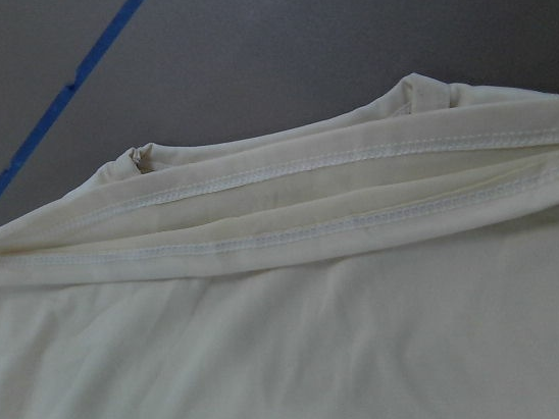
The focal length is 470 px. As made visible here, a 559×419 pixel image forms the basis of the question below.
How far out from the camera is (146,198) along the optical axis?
0.280m

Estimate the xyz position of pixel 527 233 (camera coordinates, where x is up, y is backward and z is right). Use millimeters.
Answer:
(-12, -229, 119)

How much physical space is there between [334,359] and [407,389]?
0.130ft

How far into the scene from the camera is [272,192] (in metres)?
0.262

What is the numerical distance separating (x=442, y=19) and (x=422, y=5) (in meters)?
0.013

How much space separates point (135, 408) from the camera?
0.933ft

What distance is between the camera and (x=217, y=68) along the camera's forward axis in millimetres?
276

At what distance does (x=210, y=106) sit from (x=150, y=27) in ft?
0.216

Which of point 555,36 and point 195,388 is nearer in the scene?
point 555,36

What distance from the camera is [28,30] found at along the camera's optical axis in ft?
1.036

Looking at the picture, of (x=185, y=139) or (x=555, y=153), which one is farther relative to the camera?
(x=185, y=139)

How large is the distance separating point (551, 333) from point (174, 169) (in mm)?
213

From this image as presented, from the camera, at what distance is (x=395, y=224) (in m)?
0.242

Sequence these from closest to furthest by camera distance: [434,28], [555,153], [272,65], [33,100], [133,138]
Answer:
[555,153]
[434,28]
[272,65]
[133,138]
[33,100]

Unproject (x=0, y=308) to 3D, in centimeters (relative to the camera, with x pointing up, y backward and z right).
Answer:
(-6.6, -30.9, -18.5)

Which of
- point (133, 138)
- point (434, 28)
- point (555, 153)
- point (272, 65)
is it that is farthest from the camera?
point (133, 138)

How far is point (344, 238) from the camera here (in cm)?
24.9

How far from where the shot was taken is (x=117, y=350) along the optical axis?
0.288 meters

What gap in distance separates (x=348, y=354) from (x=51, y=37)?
27.4cm

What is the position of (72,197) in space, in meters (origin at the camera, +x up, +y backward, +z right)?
(0.008, -0.291, -0.128)

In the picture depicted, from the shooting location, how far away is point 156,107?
287 mm

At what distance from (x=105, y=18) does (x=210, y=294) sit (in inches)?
7.34

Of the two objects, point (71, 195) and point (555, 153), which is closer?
point (555, 153)
